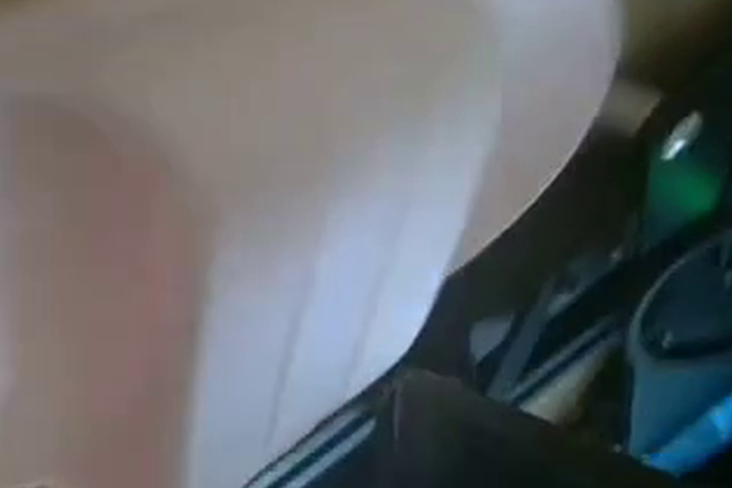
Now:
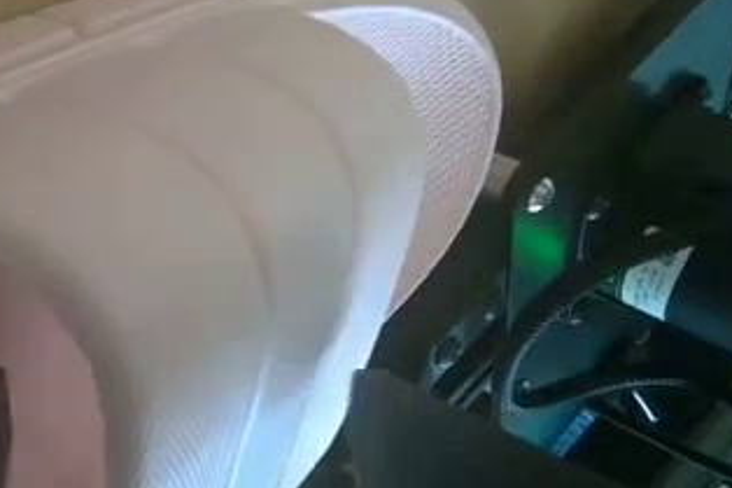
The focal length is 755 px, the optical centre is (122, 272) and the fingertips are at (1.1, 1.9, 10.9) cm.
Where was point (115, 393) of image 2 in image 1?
[203, 240]
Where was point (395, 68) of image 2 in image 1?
[502, 9]
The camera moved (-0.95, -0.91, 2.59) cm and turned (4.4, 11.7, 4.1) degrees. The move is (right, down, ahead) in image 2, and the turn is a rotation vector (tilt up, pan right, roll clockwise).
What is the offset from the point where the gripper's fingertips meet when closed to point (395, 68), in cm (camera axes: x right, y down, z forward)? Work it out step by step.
Match in image 1: (502, 9)
Lens distortion: small
With the camera's turn undone = (502, 9) rotated by (-4.4, -11.7, -4.1) degrees = (303, 70)
Parallax in x = 303 - 395 = -92 px
Pixels from centre = 303 - 122 = 181 px
Depth = (focal length × move right - pixels from centre × move ahead) / parallax = (755 × (-0.95) - 181 × 2.59) / (-92) = (-717.25 - 468.79) / (-92) = -1186.04 / (-92) = 12.9 cm
Right of the camera = (x - centre x) × depth / focal length = (395 - 122) × 12.9 / 755 = 4.7 cm
Down from the camera = (y - centre y) × depth / focal length = (68 - 272) × 12.9 / 755 = -3.5 cm
From the fingertips = (right, down, depth) - fingertips = (4.7, -3.5, 12.9) - (1.1, 1.9, 10.9) = (3.6, -5.4, 2.0) cm
Between the fingers? no
